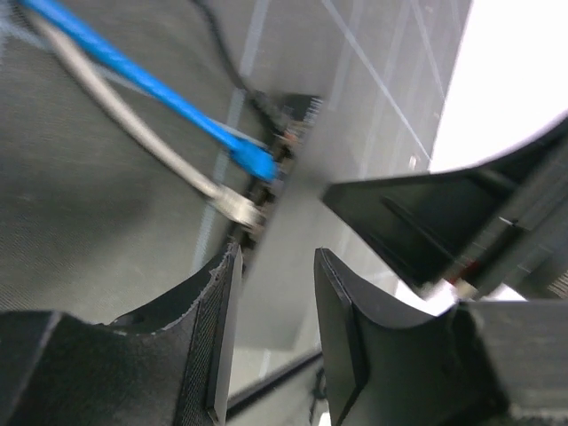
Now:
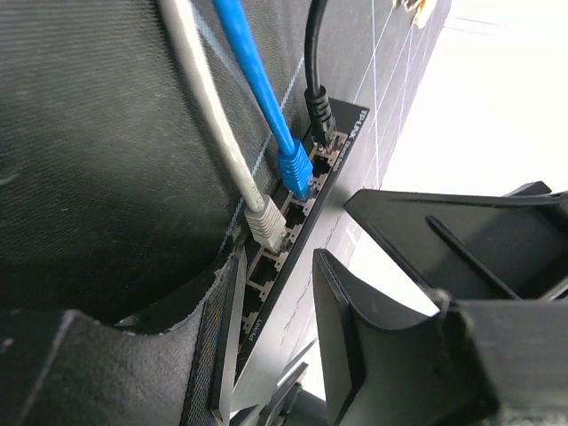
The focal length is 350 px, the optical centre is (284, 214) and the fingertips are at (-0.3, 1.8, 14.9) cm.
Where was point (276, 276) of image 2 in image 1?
[254, 245]
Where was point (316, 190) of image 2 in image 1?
[281, 173]
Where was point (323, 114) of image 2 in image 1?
[270, 113]
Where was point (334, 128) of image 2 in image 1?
[289, 120]
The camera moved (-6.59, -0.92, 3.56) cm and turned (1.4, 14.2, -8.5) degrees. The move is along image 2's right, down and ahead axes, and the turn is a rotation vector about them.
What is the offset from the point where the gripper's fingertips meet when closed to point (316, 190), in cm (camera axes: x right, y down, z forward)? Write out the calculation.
Match in image 1: (281, 173)
Lens distortion: small
Without the rotation = (281, 173) rotated by (-1.4, -14.2, 8.5) degrees = (198, 174)
Parallax in x = 198 − 316 = -118 px
Pixels from centre = 198 − 284 = -86 px
Depth = (focal length × move right − pixels from centre × move ahead) ÷ parallax = (350 × (-6.59) − (-86) × 3.56) ÷ (-118) = (-2306.5 − (-306.16)) ÷ (-118) = -2000.34 ÷ (-118) = 17.0 cm
Right of the camera = (x − centre x) × depth ÷ focal length = (316 − 284) × 17.0 ÷ 350 = 1.6 cm
Down from the camera = (y − centre y) × depth ÷ focal length = (190 − 214) × 17.0 ÷ 350 = -1.2 cm
From the fingertips = (right, down, depth) − fingertips = (1.6, -1.2, 17.0) − (-0.3, 1.8, 14.9) = (1.9, -3.0, 2.1) cm
Between the fingers? no
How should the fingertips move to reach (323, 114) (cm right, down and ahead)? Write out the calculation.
Match in image 1: (270, 113)
Lens distortion: small
Without the rotation = (270, 113) rotated by (-1.4, -14.2, 8.5) degrees = (196, 111)
Parallax in x = 196 − 323 = -127 px
Pixels from centre = 196 − 284 = -88 px
Depth = (focal length × move right − pixels from centre × move ahead) ÷ parallax = (350 × (-6.59) − (-88) × 3.56) ÷ (-127) = (-2306.5 − (-313.28)) ÷ (-127) = -1993.22 ÷ (-127) = 15.7 cm
Right of the camera = (x − centre x) × depth ÷ focal length = (323 − 284) × 15.7 ÷ 350 = 1.7 cm
Down from the camera = (y − centre y) × depth ÷ focal length = (114 − 214) × 15.7 ÷ 350 = -4.5 cm
From the fingertips = (right, down, depth) − fingertips = (1.7, -4.5, 15.7) − (-0.3, 1.8, 14.9) = (2.0, -6.3, 0.8) cm
Between the fingers? no
